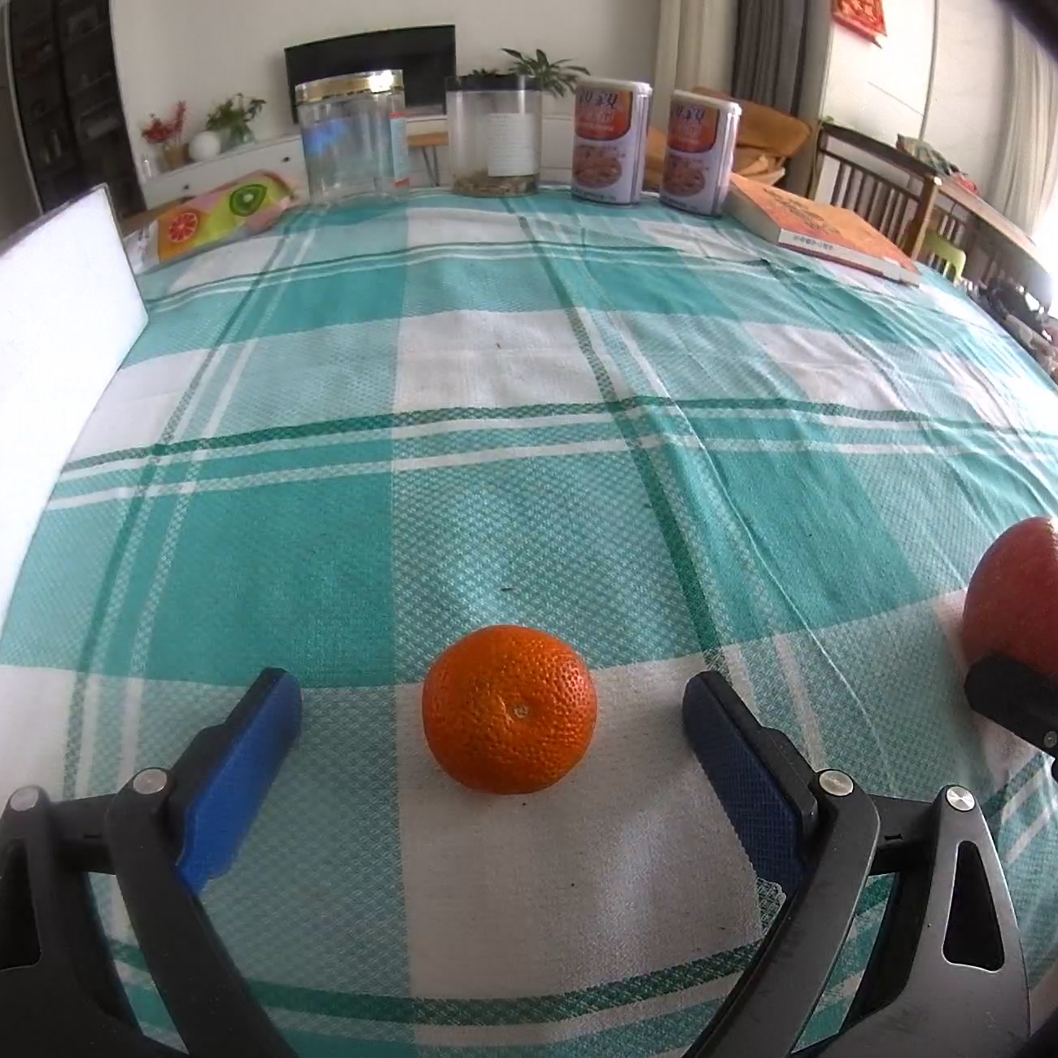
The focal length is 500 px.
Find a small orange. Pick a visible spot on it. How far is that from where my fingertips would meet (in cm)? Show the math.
Where the fingertips would meet: at (487, 669), depth ≈ 13.1 cm
Small orange: at (509, 703), depth ≈ 8.8 cm
Ahead = object depth - fingertip depth = 8.8 - 13.1 = -4.3 cm
Right of the fingertips ≈ 0.4 cm
Down from the fingertips ≈ -0.5 cm
Total distance = √(ahead² + right² + down²) = √((-4.3)² + 0.4² + (-0.5)²) = 4.3 cm
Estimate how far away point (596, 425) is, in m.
0.170
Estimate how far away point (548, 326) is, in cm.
21.2
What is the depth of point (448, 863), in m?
0.090
